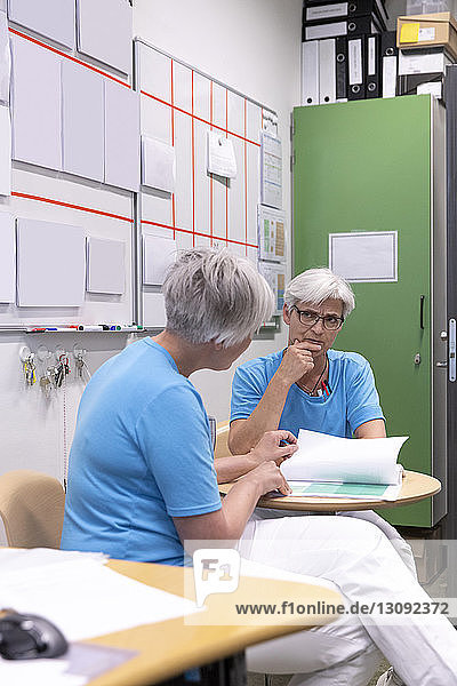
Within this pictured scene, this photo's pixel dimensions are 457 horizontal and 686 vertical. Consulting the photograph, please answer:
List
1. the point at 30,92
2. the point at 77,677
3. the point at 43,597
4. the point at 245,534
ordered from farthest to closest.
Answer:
the point at 30,92 > the point at 245,534 > the point at 43,597 > the point at 77,677

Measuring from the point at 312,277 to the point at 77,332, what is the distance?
74cm

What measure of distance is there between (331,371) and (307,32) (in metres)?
2.57

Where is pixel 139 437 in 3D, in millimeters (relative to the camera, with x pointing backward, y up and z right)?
(-1427, -160, -150)

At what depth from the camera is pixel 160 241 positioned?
309 cm

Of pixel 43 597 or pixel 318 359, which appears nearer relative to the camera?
pixel 43 597

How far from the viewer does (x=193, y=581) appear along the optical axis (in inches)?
43.6

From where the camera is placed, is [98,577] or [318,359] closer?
[98,577]

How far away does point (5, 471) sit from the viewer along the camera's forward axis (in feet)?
7.54

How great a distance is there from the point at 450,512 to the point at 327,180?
1.85 m

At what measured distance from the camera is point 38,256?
240cm

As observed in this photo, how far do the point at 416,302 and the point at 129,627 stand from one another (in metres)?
3.41

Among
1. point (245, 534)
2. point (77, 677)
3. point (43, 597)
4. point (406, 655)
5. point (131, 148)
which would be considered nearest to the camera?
point (77, 677)

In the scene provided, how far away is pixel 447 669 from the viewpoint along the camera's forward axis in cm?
160

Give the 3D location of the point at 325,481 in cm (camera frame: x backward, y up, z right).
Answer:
(-209, -34, 24)

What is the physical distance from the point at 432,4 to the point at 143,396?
140 inches

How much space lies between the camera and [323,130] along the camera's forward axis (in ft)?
14.1

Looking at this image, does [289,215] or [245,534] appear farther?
[289,215]

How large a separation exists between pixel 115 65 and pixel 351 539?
179 cm

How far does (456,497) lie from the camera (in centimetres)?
333

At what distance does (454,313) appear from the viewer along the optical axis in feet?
10.4

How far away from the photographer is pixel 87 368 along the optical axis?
2.68m

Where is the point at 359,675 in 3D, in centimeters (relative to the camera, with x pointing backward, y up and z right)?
(-171, -67, 27)
